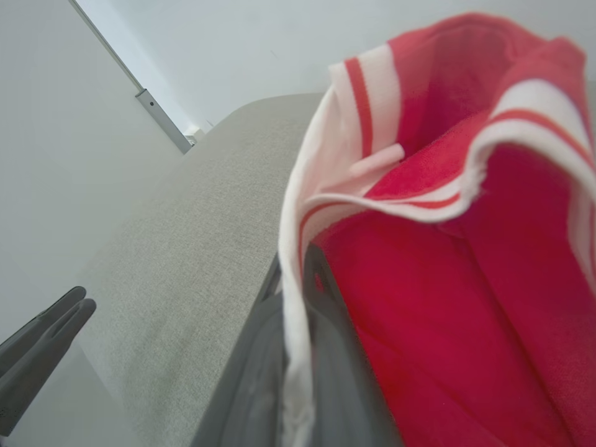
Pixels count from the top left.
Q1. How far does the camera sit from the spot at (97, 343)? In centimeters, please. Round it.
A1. 35 cm

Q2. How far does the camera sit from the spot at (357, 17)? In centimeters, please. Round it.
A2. 53 cm

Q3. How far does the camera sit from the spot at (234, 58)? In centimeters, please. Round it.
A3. 77 cm

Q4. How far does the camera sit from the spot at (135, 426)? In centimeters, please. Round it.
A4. 26 cm

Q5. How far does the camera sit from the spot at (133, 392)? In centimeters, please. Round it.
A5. 28 cm

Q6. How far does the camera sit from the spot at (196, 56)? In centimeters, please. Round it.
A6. 84 cm

